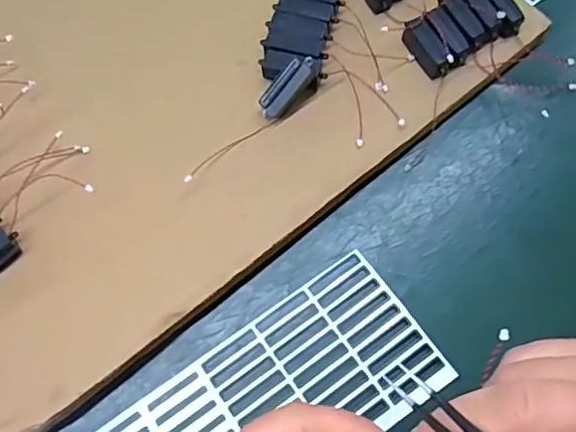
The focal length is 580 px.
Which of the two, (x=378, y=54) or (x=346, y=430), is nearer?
(x=346, y=430)

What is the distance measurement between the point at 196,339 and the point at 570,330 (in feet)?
0.523

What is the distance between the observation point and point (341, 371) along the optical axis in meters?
0.243

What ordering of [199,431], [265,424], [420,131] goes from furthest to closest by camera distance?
[420,131] > [199,431] > [265,424]

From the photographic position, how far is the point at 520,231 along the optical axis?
259mm

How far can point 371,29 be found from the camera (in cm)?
27.7

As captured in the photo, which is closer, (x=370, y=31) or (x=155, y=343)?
(x=155, y=343)

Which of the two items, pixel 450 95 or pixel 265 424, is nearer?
pixel 265 424

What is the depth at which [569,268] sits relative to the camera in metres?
0.252

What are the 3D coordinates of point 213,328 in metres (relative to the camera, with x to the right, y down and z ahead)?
(-0.033, 0.049, 0.251)

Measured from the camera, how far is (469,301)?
9.81 inches

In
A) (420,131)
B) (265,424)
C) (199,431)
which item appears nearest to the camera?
(265,424)

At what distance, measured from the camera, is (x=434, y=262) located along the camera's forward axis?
256 millimetres

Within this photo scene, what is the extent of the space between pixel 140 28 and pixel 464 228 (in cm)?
18.5

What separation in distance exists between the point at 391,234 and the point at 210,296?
8.5 centimetres

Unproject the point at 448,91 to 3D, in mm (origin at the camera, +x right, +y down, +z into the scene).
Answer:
(75, -58, 268)

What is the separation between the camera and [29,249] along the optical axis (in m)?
0.250

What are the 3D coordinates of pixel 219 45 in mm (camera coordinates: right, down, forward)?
(-34, -84, 284)

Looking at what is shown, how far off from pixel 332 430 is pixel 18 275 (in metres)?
0.153

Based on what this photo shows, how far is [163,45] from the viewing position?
28.7 cm

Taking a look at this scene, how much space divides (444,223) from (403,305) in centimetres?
4.3

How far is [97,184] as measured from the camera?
0.854 feet

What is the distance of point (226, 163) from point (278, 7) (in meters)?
0.081
